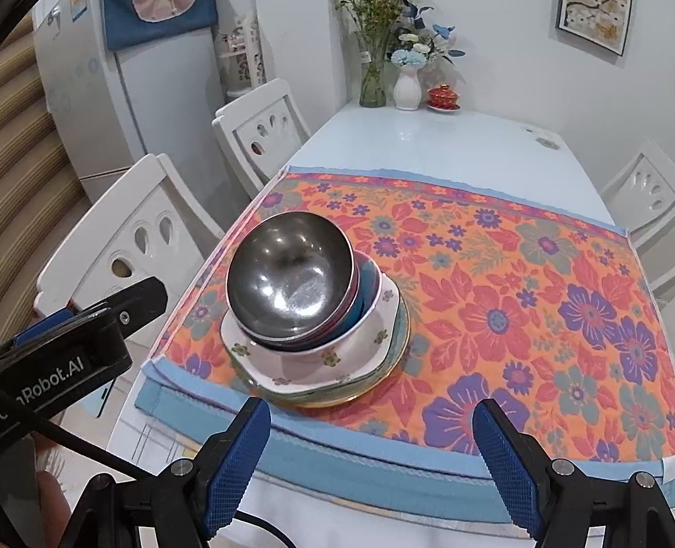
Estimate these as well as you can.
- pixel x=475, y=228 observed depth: 0.475 m
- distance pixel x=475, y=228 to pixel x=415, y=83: 0.684 m
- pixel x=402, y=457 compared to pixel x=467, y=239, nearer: Pixel x=402, y=457
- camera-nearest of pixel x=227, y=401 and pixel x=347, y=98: Pixel x=227, y=401
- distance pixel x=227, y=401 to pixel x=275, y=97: 0.800 m
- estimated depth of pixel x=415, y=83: 0.875 m
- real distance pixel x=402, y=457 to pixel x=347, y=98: 1.120 m
